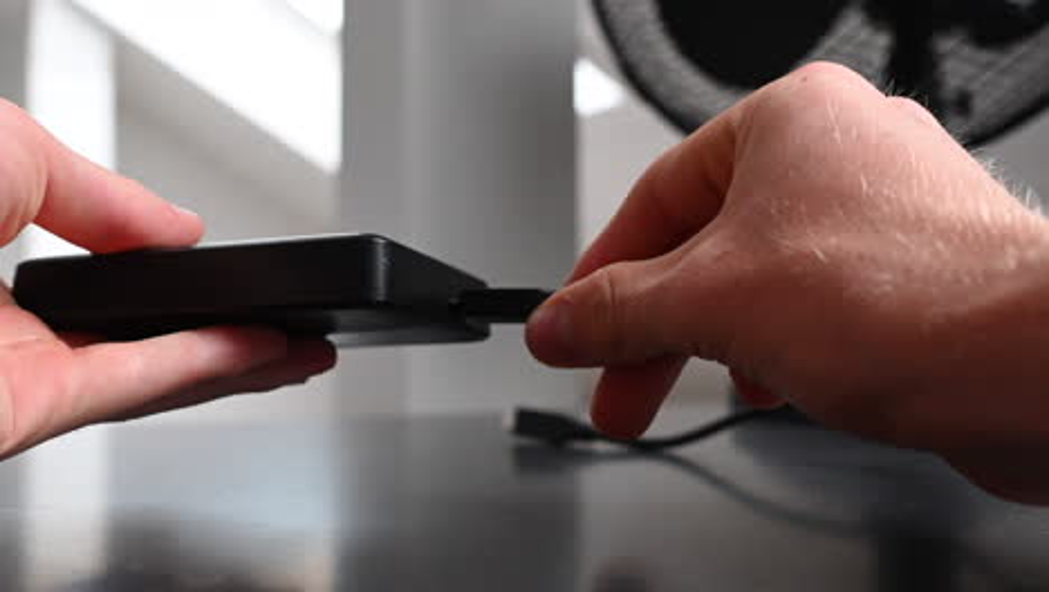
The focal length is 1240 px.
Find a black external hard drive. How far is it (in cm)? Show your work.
Location: (274, 290)
Edges: (14, 285), (548, 294)
Span in pixels = √((548 - 14)² + (294 - 285)²) = 534 px
Real span ≈ 10.6 cm
Distance = focal length · real span / span in pixels = 1240 · 10.6 / 534 = 24.6 cm
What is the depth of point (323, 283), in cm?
23.4
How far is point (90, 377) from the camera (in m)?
0.240
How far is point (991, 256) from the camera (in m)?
0.196
